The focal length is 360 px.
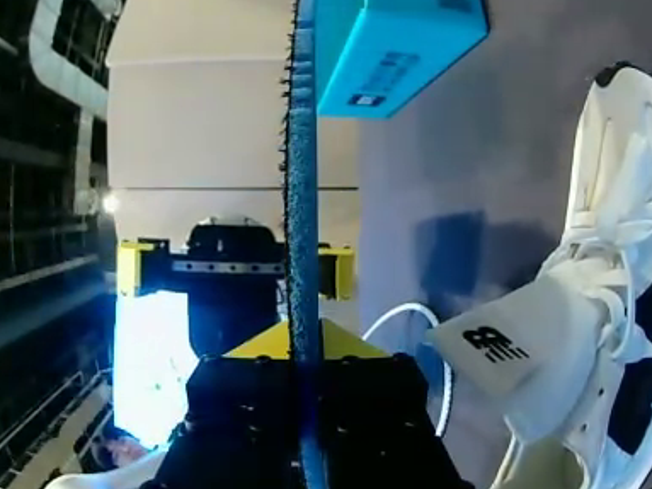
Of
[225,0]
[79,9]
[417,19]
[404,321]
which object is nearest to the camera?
[417,19]

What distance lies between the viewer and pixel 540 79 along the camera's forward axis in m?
0.25

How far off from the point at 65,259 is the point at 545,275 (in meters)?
6.56

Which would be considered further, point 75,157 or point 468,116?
point 75,157

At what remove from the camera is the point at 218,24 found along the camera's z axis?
5.087ft

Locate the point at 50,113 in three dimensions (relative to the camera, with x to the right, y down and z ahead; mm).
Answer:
(-4234, -1836, 4015)

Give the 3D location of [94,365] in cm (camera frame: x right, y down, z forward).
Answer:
(-435.1, 251.8, 560.0)

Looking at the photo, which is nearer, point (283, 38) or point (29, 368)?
point (283, 38)

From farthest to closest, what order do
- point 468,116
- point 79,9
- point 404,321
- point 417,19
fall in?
1. point 79,9
2. point 404,321
3. point 468,116
4. point 417,19

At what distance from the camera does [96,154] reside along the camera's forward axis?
202.63 inches

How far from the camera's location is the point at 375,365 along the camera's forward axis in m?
0.09

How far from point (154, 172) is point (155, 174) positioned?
1.3 centimetres

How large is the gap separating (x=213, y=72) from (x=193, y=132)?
0.32 metres

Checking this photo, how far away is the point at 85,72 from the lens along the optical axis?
4.48 m

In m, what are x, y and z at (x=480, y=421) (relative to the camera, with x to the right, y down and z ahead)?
(0.181, 0.214, 0.359)

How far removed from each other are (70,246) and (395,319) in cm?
621.5

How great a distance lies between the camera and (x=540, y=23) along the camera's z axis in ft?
0.75

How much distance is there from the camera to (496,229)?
1.138 feet

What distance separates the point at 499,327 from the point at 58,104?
6.21 meters

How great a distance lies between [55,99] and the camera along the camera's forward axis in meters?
4.03

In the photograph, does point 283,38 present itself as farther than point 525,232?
Yes

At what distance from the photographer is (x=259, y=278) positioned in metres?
0.25

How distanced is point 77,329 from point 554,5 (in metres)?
6.96
